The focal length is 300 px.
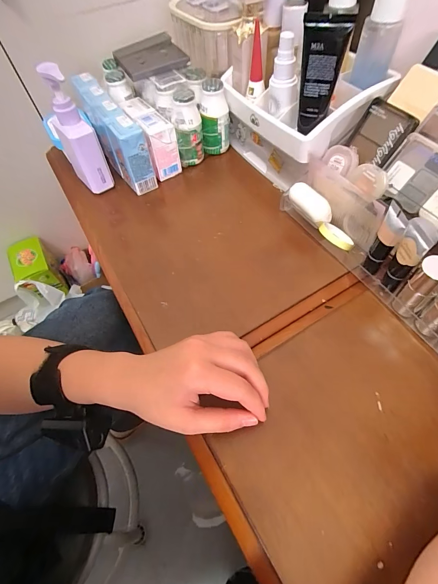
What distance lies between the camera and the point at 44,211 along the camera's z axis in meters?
0.77

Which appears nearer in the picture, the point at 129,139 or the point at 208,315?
the point at 208,315

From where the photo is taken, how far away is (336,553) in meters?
0.21

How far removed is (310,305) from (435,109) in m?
0.24

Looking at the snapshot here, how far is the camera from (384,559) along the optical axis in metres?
0.21

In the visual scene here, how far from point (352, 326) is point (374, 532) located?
167mm

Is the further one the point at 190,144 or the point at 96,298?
the point at 190,144

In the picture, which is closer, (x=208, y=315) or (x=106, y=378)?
(x=106, y=378)

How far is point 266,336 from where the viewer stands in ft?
1.02

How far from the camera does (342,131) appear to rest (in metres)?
0.35

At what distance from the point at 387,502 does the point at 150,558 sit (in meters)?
0.58

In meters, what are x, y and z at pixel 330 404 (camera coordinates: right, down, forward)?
(0.098, 0.099, 0.266)

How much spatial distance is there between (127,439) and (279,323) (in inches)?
21.72

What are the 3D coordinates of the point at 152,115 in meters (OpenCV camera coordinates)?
(-0.090, -0.241, 0.412)

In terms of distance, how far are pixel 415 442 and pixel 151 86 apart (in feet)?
1.73

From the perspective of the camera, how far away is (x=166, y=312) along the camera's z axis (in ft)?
1.06

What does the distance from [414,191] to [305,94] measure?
0.15 meters

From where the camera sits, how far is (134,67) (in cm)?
44.0

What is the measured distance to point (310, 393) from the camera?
27.1cm

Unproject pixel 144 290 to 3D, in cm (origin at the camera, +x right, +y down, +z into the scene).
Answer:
(-8.5, -0.2, 34.5)

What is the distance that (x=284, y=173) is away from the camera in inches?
16.55

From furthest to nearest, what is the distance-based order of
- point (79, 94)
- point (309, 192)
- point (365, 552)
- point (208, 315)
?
point (79, 94)
point (309, 192)
point (208, 315)
point (365, 552)

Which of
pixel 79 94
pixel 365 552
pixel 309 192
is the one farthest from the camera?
pixel 79 94
